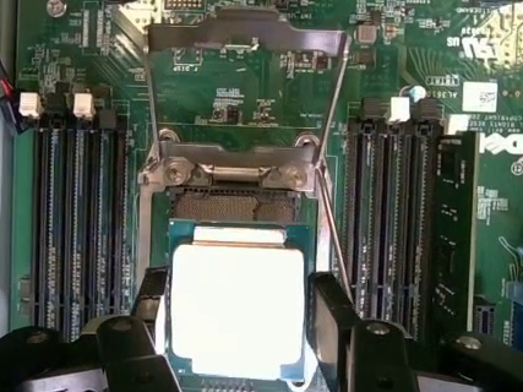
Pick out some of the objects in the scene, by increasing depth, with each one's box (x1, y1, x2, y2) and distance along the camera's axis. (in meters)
black RAM module: [430, 132, 479, 339]; 0.169 m
metal CPU socket bracket: [136, 7, 349, 285]; 0.187 m
black RAM module: [343, 107, 442, 338]; 0.188 m
black RAM module: [32, 115, 130, 341]; 0.195 m

